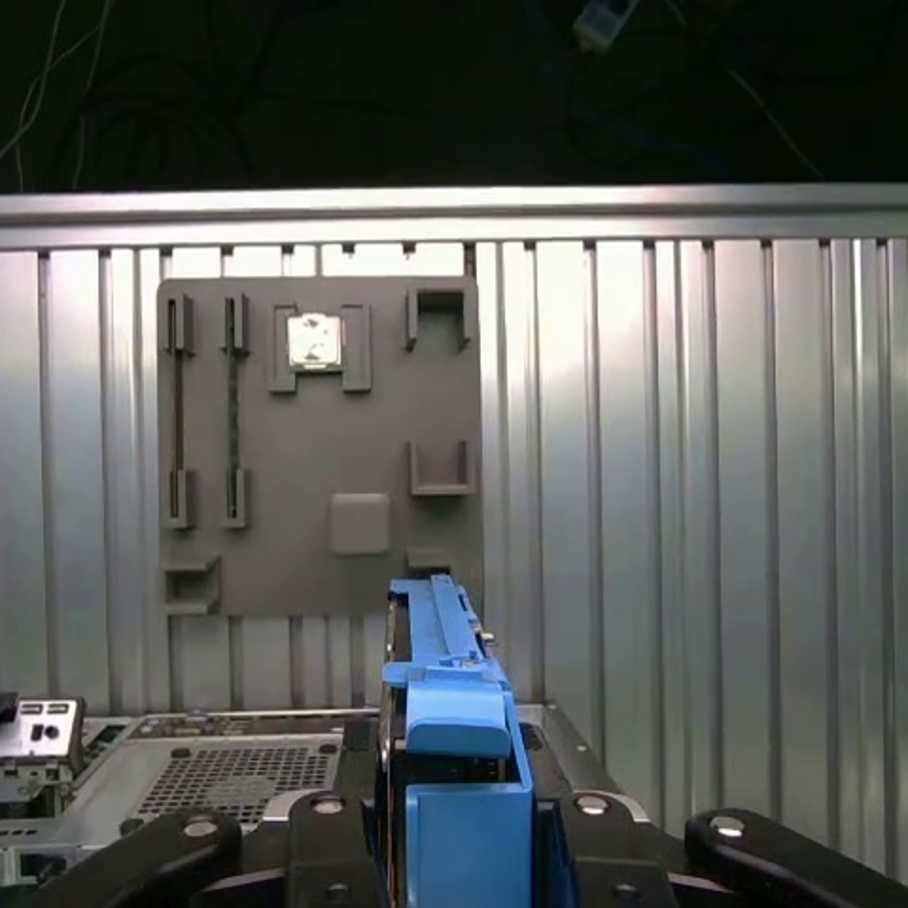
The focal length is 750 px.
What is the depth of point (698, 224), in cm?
49.3
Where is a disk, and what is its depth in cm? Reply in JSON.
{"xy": [470, 842], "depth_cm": 11.8}
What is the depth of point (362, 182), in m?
1.321
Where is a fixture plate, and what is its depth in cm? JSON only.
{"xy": [305, 475], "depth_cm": 48.1}
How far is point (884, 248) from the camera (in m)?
0.500
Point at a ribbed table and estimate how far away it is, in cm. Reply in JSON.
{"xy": [740, 475], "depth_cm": 49.7}
